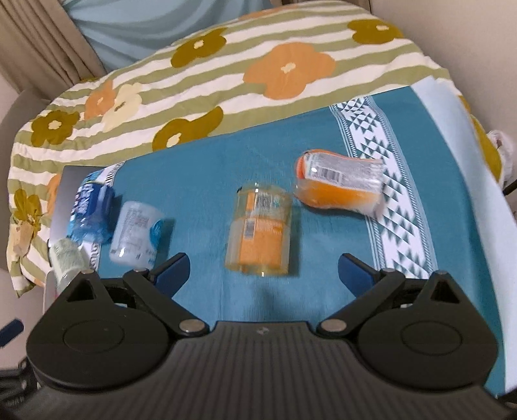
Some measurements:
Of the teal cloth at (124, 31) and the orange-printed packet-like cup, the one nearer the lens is the orange-printed packet-like cup.
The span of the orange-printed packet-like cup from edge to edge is 5.0 cm.
